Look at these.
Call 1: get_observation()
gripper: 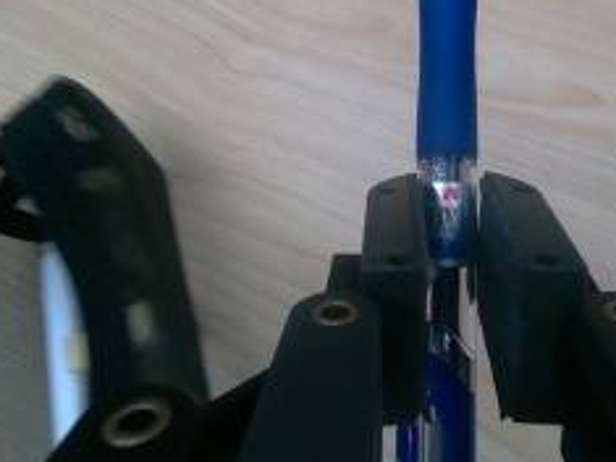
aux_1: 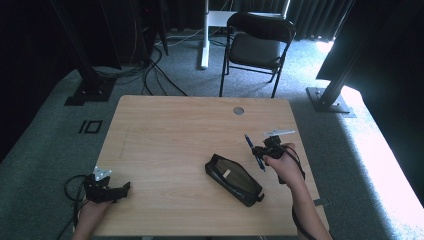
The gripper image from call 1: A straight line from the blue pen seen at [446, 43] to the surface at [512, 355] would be 0.063 m long.
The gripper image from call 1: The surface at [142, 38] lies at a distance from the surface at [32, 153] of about 0.116 m.
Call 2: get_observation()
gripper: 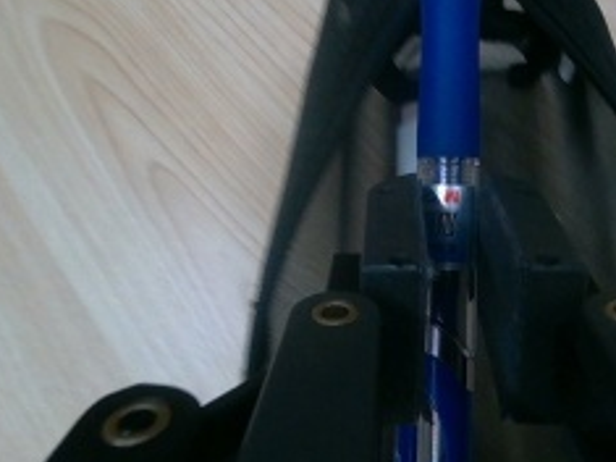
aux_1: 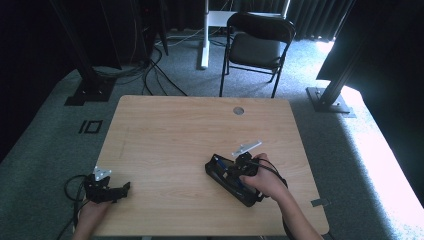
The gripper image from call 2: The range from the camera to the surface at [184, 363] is 0.194 m.
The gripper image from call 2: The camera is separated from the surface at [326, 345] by 0.067 m.
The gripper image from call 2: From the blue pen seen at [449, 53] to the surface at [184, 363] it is 0.134 m.
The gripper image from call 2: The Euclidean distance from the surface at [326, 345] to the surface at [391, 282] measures 0.015 m.
